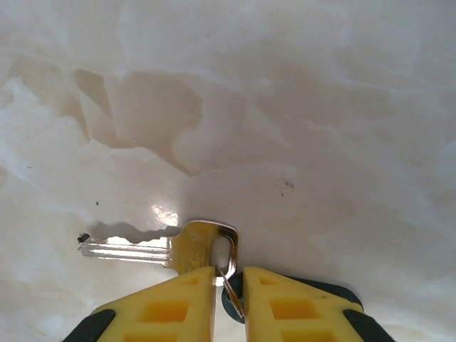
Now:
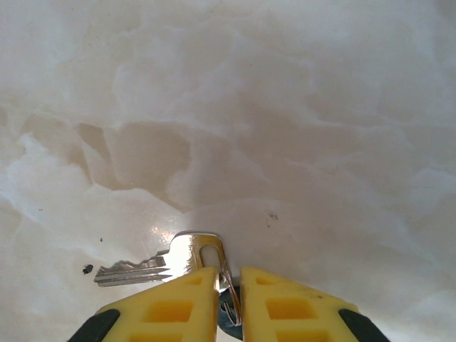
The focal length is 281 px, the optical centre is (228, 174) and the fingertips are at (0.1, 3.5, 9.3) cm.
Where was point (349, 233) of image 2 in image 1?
[368, 205]
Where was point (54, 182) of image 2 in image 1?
[46, 136]
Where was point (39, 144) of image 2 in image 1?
[29, 91]
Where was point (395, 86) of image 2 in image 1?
[436, 43]
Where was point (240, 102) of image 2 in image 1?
[262, 54]
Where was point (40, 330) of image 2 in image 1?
[27, 299]
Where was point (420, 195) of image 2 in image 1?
[449, 168]
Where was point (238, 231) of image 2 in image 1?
[249, 199]
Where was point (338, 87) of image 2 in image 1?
[372, 41]
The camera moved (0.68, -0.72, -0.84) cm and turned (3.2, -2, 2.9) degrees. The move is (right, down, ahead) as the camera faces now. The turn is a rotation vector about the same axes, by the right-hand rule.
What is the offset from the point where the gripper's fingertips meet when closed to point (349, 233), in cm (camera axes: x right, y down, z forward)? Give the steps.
Same point in image 1: (368, 205)
Lens distortion: small
Corrected for the turn = (368, 205) rotated by (-3.2, 2, -2.9) degrees = (383, 214)
Disparity in x = 383 − 349 = 34 px
Pixels from centre = 383 − 228 = 155 px
Depth = (focal length × move right − pixels from centre × move ahead) / disparity = (281 × 0.68 − 155 × (-0.84)) / 34 = (191.08 − (-130.2)) / 34 = 321.28 / 34 = 9.4 cm
Right of the camera = (x − centre x) × depth / focal length = (349 − 228) × 9.4 / 281 = 4.0 cm
Down from the camera = (y − centre y) × depth / focal length = (233 − 174) × 9.4 / 281 = 2.0 cm
From the fingertips = (right, down, depth) − fingertips = (4.0, 2.0, 9.4) − (0.1, 3.5, 9.3) = (3.9, -1.5, 0.1) cm
Between the fingers? maybe
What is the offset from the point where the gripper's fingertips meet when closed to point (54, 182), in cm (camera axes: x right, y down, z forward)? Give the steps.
Same point in image 1: (46, 136)
Lens distortion: small
Corrected for the turn = (46, 136) rotated by (-3.2, 2, -2.9) degrees = (59, 161)
Disparity in y = 161 − 182 = -21 px
Pixels from centre = 161 − 174 = -13 px
Depth = (focal length × move down − pixels from centre × move ahead) / disparity = (281 × (-0.72) − (-13) × (-0.84)) / (-21) = (-202.32 − 10.92) / (-21) = -213.24 / (-21) = 10.2 cm
Right of the camera = (x − centre x) × depth / focal length = (54 − 228) × 10.2 / 281 = -6.3 cm
Down from the camera = (y − centre y) × depth / focal length = (182 − 174) × 10.2 / 281 = 0.3 cm
From the fingertips = (right, down, depth) − fingertips = (-6.3, 0.3, 10.2) − (0.1, 3.5, 9.3) = (-6.4, -3.2, 0.9) cm
Between the fingers? no
